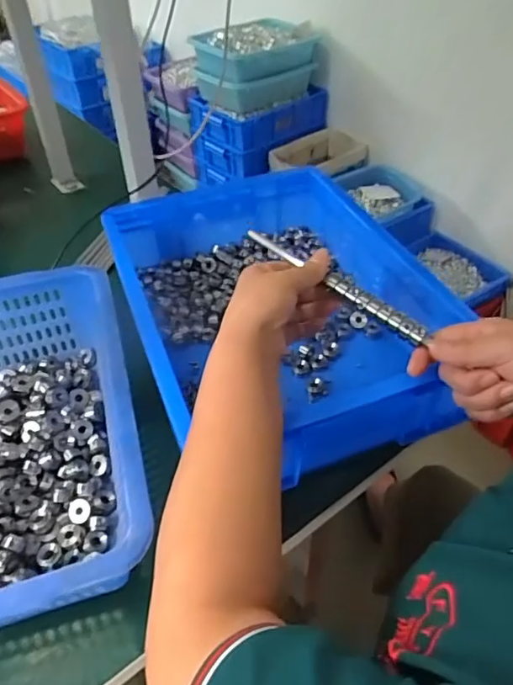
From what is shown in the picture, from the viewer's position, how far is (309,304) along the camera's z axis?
508mm

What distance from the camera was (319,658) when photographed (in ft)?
0.76

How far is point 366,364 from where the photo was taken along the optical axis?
0.62m

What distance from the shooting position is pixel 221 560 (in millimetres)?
318

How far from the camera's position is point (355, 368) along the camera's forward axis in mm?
616

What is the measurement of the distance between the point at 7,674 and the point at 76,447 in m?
0.19

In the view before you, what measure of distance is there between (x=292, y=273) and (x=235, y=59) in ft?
5.01

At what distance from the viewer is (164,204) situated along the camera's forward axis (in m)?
0.71

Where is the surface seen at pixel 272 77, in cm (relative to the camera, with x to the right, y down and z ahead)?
(5.3, -86.3, 175.6)

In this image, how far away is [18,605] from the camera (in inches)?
13.31

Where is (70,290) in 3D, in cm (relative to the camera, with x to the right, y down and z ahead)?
(-20.3, -5.6, 58.8)

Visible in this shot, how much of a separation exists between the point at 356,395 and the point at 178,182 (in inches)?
77.07

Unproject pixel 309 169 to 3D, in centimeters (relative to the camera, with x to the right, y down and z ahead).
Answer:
(7.4, -24.3, 75.7)

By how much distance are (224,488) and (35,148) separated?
877 mm

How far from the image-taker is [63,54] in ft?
7.01

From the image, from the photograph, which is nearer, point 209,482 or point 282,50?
point 209,482

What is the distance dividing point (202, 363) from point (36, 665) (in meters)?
0.33

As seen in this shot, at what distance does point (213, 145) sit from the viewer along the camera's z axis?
1900mm

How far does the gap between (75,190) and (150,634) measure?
2.812 feet

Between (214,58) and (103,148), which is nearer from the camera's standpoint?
(103,148)

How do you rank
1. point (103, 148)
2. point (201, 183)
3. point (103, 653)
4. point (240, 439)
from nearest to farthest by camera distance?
point (240, 439) → point (103, 653) → point (103, 148) → point (201, 183)

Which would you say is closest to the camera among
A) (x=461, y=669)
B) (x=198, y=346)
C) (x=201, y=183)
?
(x=461, y=669)

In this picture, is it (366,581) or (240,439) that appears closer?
(240,439)
